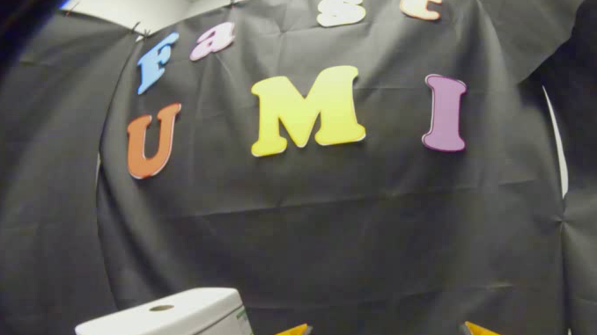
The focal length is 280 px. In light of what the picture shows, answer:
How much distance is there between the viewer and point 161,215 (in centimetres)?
108.1

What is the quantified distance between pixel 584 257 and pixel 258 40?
155.0cm

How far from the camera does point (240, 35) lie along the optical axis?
1.170 m

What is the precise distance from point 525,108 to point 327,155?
0.720m

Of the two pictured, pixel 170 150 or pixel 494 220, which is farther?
pixel 170 150

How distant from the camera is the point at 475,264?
767 millimetres

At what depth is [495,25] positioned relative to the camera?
83.3cm

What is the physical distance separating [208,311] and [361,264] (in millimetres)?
610

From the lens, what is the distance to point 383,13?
1.043 m

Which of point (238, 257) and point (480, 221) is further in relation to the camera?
point (238, 257)

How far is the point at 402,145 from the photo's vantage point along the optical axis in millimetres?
904

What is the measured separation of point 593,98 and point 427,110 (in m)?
0.566

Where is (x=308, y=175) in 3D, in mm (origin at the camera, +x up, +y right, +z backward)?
(-31, 34, -964)

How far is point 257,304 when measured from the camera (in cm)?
95.0

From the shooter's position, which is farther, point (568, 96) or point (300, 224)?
point (300, 224)

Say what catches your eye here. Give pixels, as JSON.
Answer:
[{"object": "tank", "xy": [161, 333]}]

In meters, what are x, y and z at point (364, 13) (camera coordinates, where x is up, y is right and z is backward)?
(0.805, 0.206, -1.070)

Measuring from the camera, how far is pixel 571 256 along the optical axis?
532 millimetres
